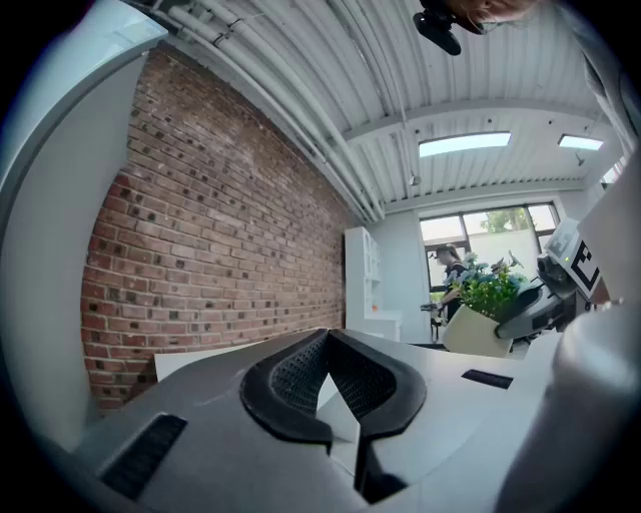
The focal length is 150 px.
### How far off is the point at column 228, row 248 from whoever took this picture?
~76.8 centimetres

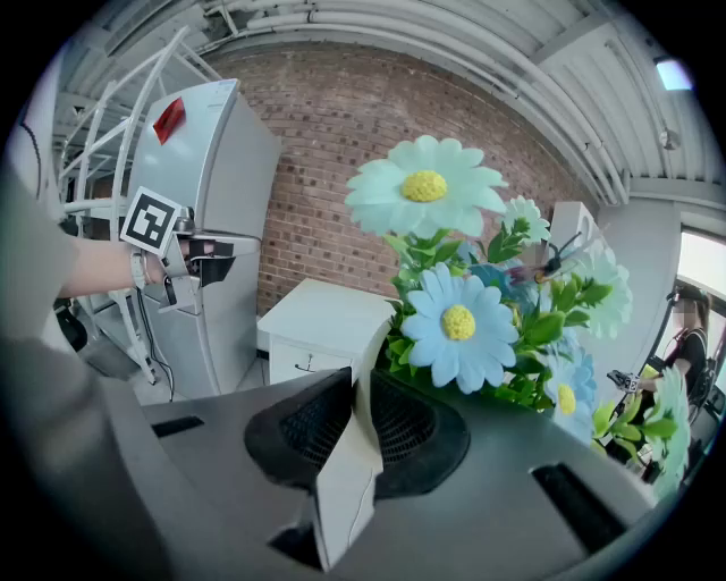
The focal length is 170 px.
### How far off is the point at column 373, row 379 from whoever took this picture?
~9.9 centimetres

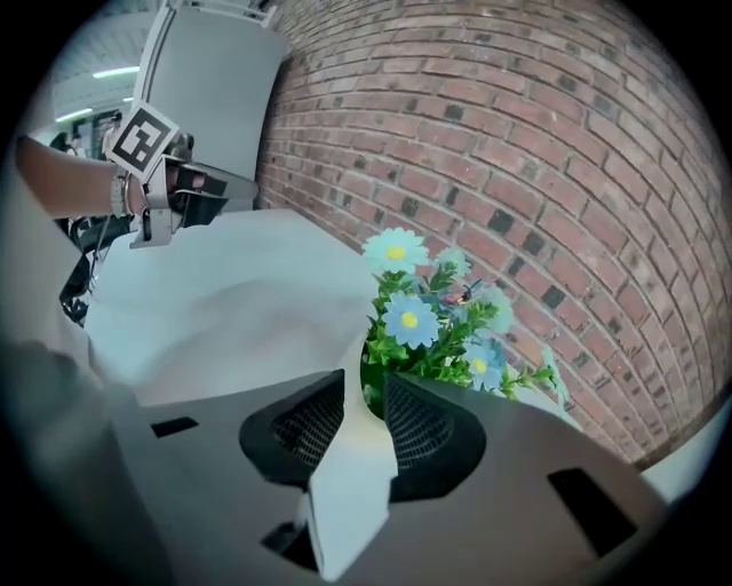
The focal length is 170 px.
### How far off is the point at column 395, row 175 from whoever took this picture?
~36.8 centimetres

